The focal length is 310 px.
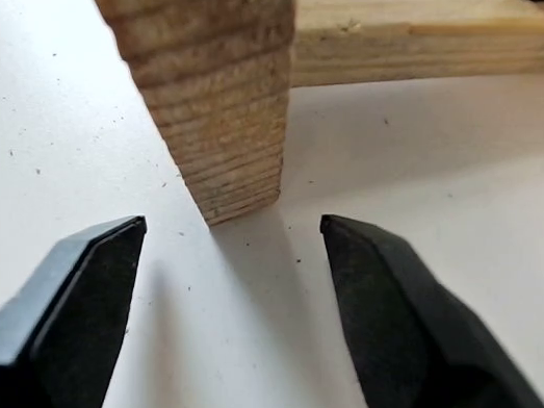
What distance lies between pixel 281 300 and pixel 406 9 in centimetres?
10.7

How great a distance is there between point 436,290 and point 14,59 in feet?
0.631

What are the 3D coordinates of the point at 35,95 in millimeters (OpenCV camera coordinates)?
(-105, -49, 133)

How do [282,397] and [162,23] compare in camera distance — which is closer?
[162,23]

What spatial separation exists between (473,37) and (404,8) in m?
0.031

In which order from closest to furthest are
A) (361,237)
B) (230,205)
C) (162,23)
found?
(162,23)
(361,237)
(230,205)

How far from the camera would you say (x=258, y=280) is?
0.350 ft

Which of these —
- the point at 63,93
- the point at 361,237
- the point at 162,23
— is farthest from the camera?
the point at 63,93

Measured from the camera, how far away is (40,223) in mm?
111

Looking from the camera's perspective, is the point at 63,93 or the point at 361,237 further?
the point at 63,93

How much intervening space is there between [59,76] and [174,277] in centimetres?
11.1

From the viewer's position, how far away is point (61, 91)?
13.5cm

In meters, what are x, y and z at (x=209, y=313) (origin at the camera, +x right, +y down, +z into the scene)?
(-0.020, 0.036, 0.101)

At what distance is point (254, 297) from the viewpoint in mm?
105

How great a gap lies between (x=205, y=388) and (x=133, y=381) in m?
0.022

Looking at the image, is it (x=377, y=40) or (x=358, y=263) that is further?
(x=377, y=40)

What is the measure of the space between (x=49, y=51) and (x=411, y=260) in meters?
0.177

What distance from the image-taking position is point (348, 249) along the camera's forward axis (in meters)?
0.086

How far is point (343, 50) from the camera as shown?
0.109m

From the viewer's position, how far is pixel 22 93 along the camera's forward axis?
0.133 meters

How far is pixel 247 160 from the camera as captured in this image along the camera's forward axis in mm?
86

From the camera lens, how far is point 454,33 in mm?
118

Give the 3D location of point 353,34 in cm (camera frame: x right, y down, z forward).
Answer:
(2.6, -5.5, 10.5)
